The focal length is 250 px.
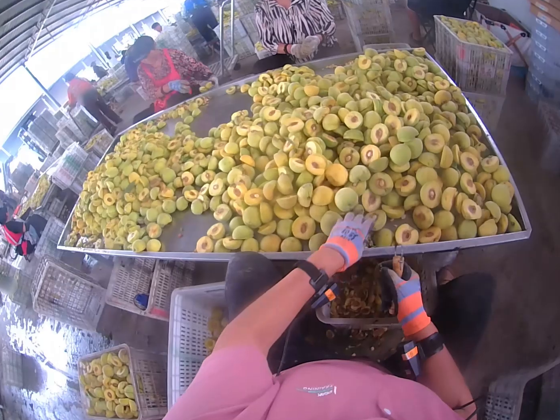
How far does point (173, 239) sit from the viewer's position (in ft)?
2.803

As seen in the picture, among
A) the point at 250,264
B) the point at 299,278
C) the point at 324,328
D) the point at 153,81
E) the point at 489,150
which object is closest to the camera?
the point at 299,278

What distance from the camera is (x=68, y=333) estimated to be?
1.353 metres

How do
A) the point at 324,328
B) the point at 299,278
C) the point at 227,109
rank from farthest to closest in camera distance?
the point at 227,109 → the point at 324,328 → the point at 299,278

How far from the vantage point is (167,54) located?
154.3 centimetres

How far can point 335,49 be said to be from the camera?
63.81 inches

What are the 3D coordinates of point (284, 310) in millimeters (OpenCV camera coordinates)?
(10, 174, 403)

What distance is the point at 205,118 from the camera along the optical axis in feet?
4.411

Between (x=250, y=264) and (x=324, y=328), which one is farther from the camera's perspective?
(x=324, y=328)

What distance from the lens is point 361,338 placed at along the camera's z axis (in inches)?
32.96

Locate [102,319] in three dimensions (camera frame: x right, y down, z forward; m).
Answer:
(-1.263, 0.787, 1.304)

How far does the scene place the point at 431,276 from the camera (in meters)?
0.627

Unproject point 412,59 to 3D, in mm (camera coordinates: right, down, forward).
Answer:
(582, -653, 810)

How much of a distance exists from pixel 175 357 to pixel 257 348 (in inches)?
24.87

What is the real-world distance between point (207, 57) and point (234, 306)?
15.781 feet

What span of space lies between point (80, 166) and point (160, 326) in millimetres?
2625

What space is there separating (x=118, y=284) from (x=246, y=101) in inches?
50.06

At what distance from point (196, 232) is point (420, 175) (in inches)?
28.24

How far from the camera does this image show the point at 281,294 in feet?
1.353

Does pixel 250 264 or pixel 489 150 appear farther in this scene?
pixel 489 150

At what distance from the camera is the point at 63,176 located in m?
2.235

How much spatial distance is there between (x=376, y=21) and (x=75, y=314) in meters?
3.475

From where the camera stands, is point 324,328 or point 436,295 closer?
point 436,295
